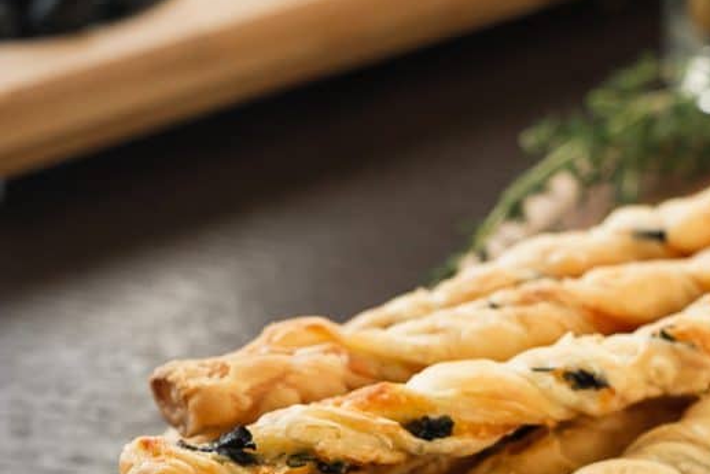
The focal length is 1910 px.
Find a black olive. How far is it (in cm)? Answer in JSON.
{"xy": [230, 447], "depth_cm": 48.0}
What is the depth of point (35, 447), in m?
0.60
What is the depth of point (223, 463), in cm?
47.8
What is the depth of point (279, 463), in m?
0.48
